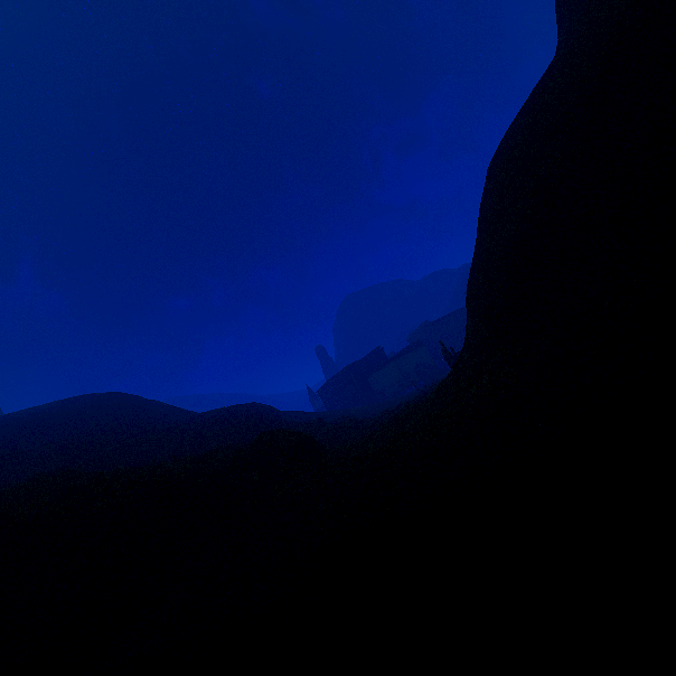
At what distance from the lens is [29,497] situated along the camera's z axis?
15588mm

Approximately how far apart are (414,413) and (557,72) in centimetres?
1847

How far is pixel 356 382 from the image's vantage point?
7777 cm

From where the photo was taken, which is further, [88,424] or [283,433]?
[88,424]

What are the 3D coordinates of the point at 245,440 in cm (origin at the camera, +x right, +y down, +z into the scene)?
(-886, 990, 3409)

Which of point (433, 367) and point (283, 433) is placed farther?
point (433, 367)

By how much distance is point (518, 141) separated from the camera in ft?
59.4

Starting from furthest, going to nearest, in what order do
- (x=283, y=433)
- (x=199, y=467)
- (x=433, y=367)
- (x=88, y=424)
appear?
(x=433, y=367) > (x=88, y=424) > (x=283, y=433) > (x=199, y=467)

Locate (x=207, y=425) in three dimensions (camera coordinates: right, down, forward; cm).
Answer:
(-1448, 984, 3943)

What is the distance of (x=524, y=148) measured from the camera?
679 inches

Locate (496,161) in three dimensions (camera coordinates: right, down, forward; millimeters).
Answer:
(8937, -9904, 20513)

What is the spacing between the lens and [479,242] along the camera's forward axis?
64.9ft

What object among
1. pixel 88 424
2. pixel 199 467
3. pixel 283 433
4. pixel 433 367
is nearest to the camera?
pixel 199 467

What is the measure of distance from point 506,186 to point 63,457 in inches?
1547

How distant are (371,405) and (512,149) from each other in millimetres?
47317

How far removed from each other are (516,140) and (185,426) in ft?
126

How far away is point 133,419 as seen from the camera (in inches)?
1666

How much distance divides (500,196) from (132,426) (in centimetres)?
4131

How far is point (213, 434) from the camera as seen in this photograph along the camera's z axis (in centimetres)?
3623

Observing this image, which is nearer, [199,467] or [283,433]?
[199,467]

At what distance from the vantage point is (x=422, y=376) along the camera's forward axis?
71.7 metres

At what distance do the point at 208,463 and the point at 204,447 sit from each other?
51.9ft

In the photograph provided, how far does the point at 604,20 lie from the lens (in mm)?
13699
